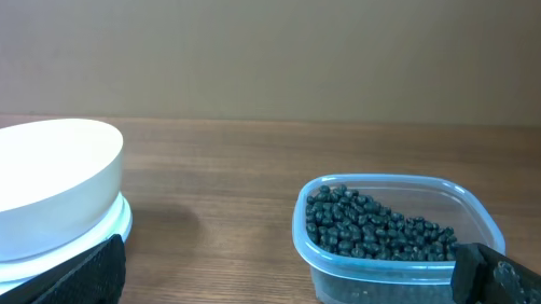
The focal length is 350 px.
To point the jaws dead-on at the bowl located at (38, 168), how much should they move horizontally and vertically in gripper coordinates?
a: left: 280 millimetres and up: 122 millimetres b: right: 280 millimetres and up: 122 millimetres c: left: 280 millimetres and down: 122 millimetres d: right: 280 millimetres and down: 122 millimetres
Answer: c: left: 280 millimetres and down: 122 millimetres
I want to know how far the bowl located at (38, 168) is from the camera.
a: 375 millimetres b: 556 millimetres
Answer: a: 375 millimetres
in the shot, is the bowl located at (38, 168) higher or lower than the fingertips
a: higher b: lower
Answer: a: higher
